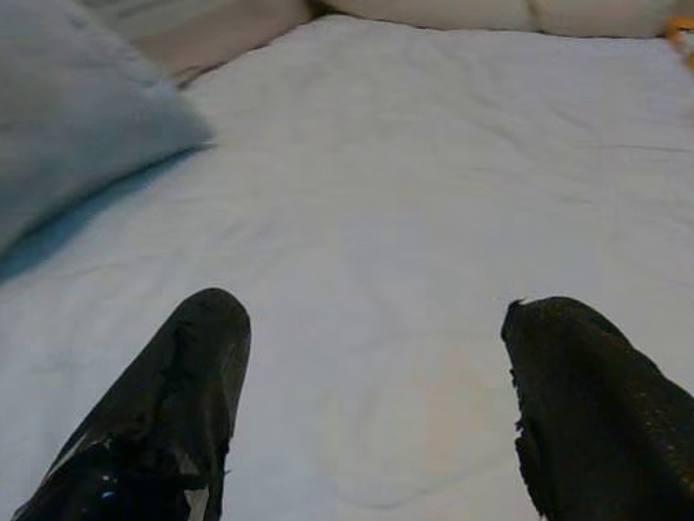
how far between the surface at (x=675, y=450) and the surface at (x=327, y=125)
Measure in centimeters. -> 60.5 centimeters
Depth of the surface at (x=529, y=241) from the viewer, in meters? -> 0.457 meters
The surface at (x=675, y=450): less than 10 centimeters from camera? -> Yep
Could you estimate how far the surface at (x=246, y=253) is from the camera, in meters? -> 0.419 meters
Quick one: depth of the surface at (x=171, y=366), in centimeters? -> 7.3 centimeters
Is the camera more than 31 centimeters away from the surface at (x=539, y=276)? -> Yep
